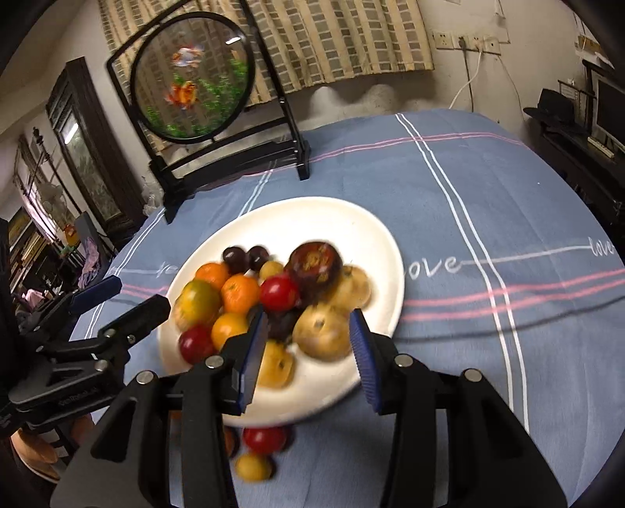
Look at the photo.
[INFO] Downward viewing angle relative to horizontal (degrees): 43°
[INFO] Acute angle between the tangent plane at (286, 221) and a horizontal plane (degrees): 30°
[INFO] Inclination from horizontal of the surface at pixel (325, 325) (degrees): 2°
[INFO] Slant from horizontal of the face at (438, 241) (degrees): 0°
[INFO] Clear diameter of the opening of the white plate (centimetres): 24.8 centimeters
